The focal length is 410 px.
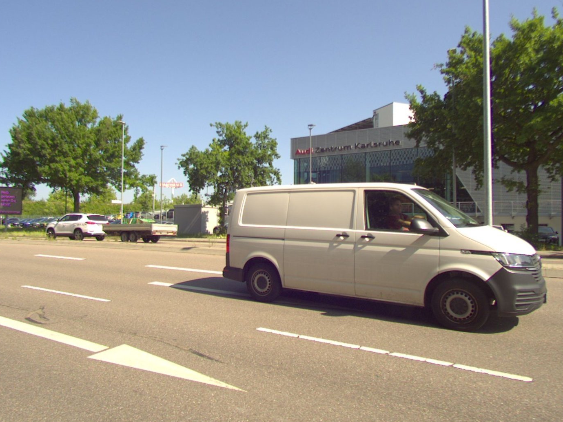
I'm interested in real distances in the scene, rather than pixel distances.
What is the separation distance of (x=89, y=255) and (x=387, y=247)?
12.4m

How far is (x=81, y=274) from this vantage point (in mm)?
10024

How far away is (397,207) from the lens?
7.15 metres

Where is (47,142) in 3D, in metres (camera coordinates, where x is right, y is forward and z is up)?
(-21.73, 36.53, 6.23)

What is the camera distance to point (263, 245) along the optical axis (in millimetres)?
6684

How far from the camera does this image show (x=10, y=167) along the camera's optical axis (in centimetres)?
3756

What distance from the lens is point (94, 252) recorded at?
51.9ft

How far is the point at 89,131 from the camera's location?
41479 millimetres

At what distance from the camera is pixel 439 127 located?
73.3ft

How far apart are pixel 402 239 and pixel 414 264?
366mm

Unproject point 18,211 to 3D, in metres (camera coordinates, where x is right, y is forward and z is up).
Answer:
(-26.81, 39.97, -0.09)

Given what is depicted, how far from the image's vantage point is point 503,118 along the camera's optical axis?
889 inches

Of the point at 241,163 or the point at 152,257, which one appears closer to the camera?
the point at 152,257

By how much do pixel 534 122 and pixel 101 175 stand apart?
41735 millimetres

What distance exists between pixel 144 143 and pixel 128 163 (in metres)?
3.49

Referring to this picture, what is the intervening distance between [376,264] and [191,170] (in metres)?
26.9

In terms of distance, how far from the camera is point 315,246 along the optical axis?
6.20 m

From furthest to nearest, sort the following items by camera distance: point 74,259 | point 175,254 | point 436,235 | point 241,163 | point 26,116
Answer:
point 26,116 → point 241,163 → point 175,254 → point 74,259 → point 436,235

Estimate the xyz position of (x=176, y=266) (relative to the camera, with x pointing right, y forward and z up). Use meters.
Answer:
(-2.93, 11.18, -1.51)

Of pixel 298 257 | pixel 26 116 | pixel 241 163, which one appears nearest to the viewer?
pixel 298 257

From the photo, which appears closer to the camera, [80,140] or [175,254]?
[175,254]

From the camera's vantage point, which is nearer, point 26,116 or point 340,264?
point 340,264

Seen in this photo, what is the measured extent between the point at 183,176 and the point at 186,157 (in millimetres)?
1534
